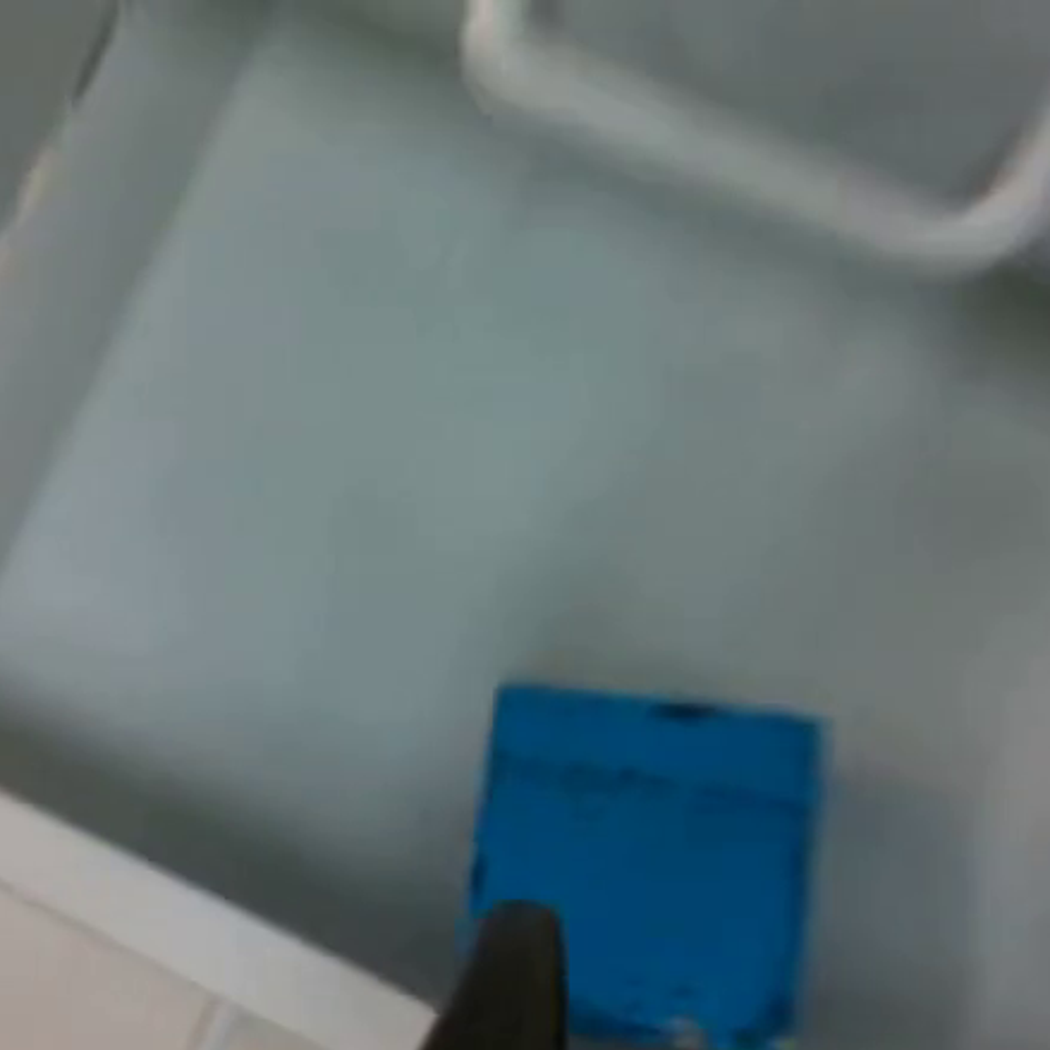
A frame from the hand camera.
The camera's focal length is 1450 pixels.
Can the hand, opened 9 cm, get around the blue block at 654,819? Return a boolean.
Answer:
True
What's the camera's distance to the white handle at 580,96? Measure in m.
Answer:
Around 0.18 m.
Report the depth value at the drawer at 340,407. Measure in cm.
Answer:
Around 30 cm.
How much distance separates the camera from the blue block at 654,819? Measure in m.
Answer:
Around 0.23 m.
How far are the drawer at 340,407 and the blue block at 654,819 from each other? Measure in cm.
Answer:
Around 12 cm.
